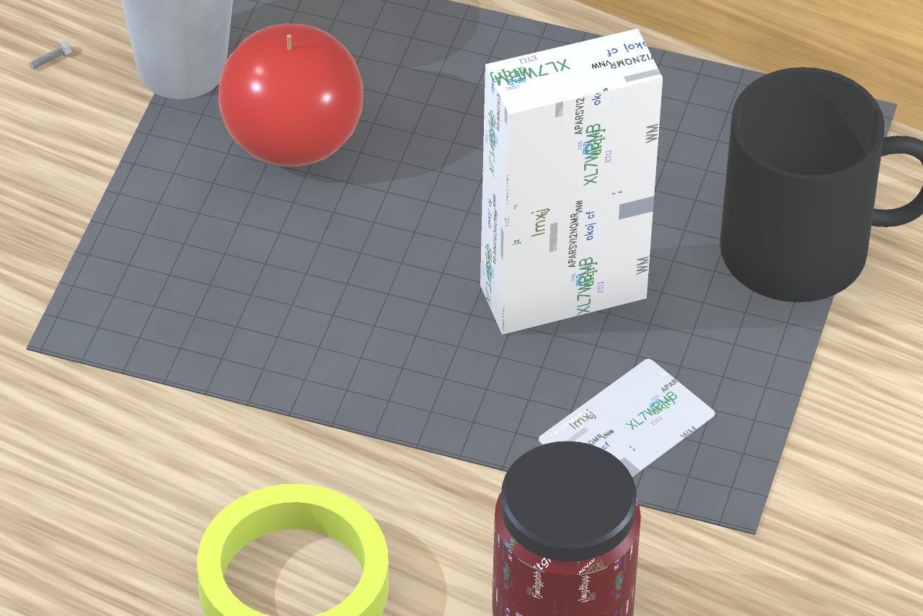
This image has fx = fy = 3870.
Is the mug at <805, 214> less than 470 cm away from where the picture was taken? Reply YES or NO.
YES
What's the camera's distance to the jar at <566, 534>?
195 cm from the camera.
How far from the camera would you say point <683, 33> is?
Somewhere near 275 cm.
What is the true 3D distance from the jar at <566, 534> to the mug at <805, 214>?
Roughly 28 cm.
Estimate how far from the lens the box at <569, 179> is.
The depth is 208 cm.
